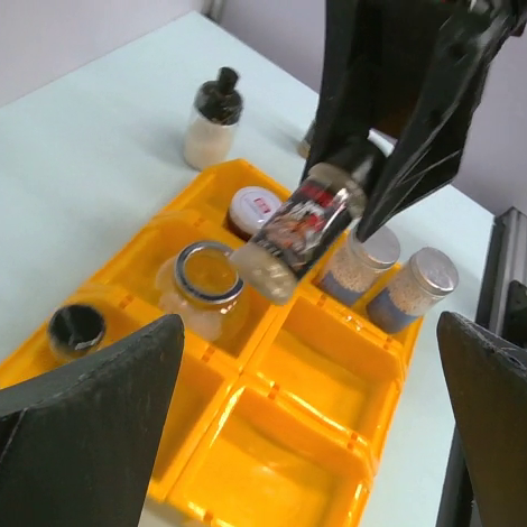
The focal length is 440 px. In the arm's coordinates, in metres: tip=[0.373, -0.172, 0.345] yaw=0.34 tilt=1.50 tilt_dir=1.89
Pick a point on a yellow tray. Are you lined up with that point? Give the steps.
Yellow tray: pixel (279, 419)
Spot straight below the gripper: (188, 469)
Error right in the picture ≈ 0.081 m
Error up in the picture ≈ 0.055 m
Picture right, in the arm's axes = (cos(yaw), sin(yaw)) = (cos(0.34), sin(0.34)) = (0.943, 0.333)
Picture up, in the arm's axes = (-sin(yaw), cos(yaw)) = (-0.333, 0.943)
Move = error right × picture right + error up × picture up = 0.081 × (0.943, 0.333) + 0.055 × (-0.333, 0.943) = (0.058, 0.079) m
Goal = tip + move = (0.373, -0.172) + (0.058, 0.079) = (0.431, -0.093) m
Distance to move = √(0.058² + 0.079²) = 0.098 m
Lined up (within 0.02 m)? 0.098 ≥ 0.02, so no
